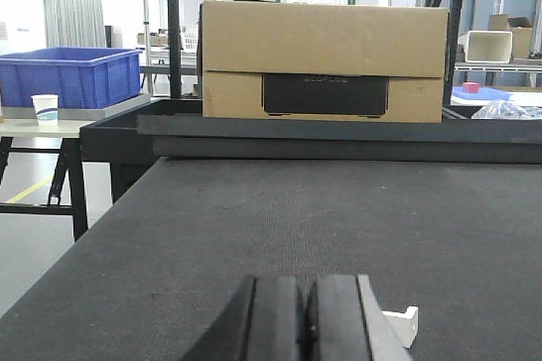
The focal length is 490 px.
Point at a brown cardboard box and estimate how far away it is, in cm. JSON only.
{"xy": [323, 57], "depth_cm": 92.3}
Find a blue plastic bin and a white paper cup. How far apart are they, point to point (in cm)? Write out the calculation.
Blue plastic bin: at (65, 75), depth ~ 141.3 cm
White paper cup: at (45, 107), depth ~ 135.4 cm
Offset across the image ~ 10.1 cm
Depth offset = 141.3 - 135.4 = 5.9 cm
Total distance = sqrt(offset across the image**2 + depth offset**2) = sqrt(10.1**2 + 5.9**2) = 11.7 cm
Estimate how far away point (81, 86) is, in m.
1.422
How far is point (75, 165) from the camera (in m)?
1.316
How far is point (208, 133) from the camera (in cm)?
91.7
